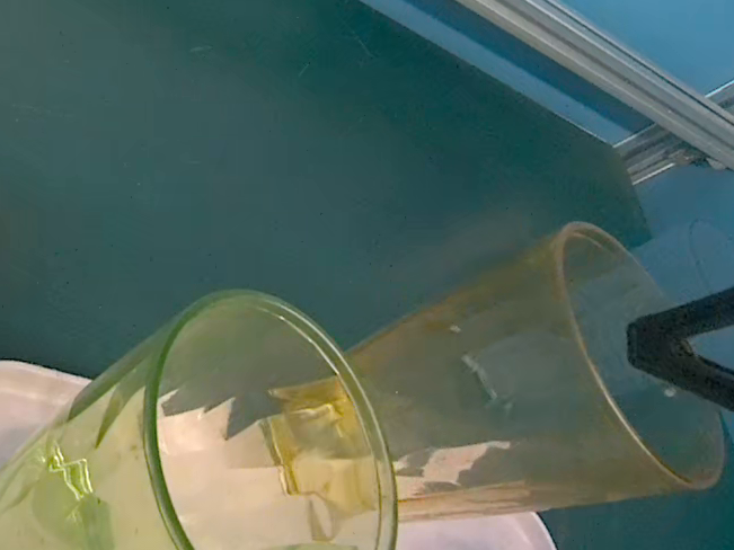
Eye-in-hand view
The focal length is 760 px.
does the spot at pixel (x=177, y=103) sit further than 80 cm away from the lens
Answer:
No
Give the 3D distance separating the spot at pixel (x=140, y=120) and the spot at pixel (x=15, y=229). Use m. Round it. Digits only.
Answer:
0.11
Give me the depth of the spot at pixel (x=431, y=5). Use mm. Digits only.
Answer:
653
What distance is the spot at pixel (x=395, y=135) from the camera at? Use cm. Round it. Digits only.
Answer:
58
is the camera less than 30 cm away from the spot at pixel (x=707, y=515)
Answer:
No
